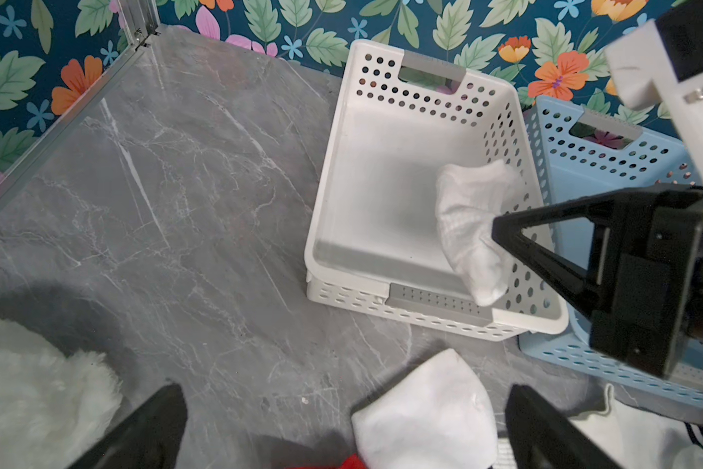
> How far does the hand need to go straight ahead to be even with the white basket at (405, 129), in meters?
0.387
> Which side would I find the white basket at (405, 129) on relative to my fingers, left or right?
right
